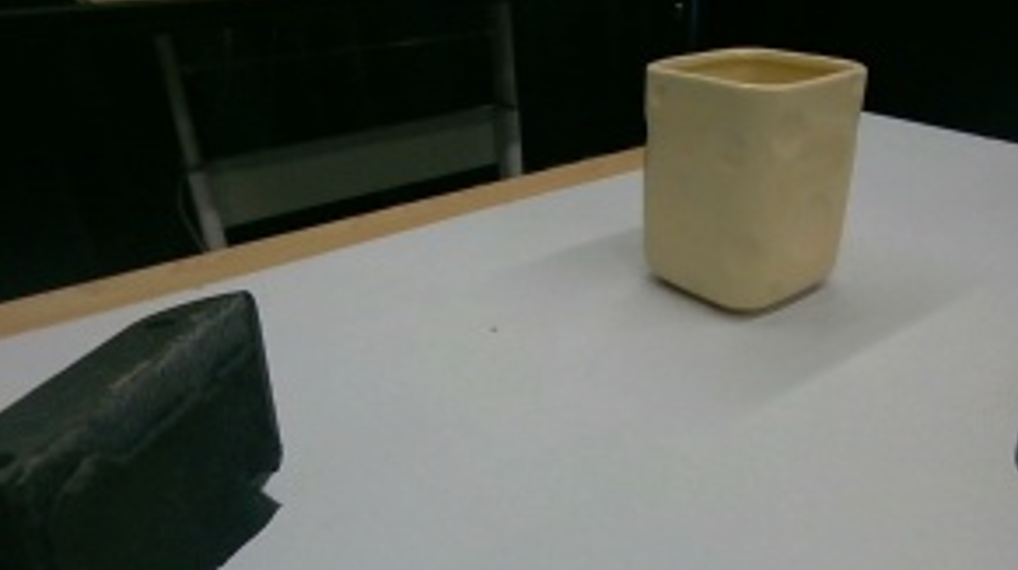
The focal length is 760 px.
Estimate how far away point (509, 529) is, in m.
0.248
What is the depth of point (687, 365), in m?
0.336
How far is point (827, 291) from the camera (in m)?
0.395
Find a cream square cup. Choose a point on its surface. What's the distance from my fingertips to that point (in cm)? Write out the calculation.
Where the fingertips would meet: pixel (662, 363), depth ≈ 11.2 cm
Cream square cup: pixel (750, 110), depth ≈ 31.7 cm
Forward = object depth − fingertip depth = 31.7 − 11.2 = 20.5 cm
Right of the fingertips ≈ 5.5 cm
Down from the fingertips ≈ -10.2 cm
Total distance = √(forward² + right² + down²) = √(20.5² + 5.5² + (-10.2)²) = 23.5 cm
